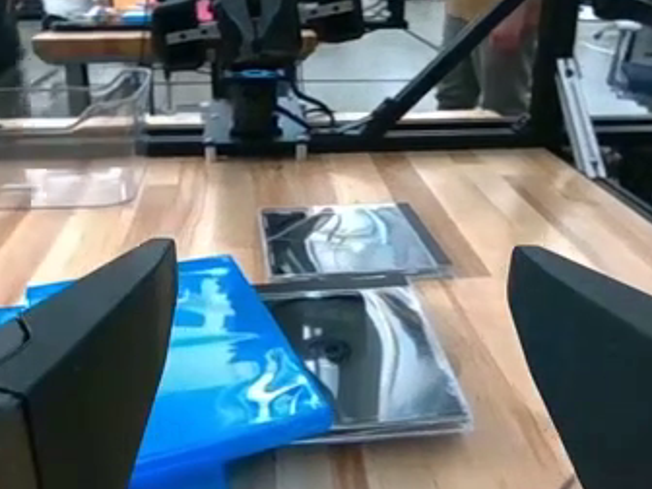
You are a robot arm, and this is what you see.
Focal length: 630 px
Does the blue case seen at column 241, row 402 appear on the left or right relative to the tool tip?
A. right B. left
B
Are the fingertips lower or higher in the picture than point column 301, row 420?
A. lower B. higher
B
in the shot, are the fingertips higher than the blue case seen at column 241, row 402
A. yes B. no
A
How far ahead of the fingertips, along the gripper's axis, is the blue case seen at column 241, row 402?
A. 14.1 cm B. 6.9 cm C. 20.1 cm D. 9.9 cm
A
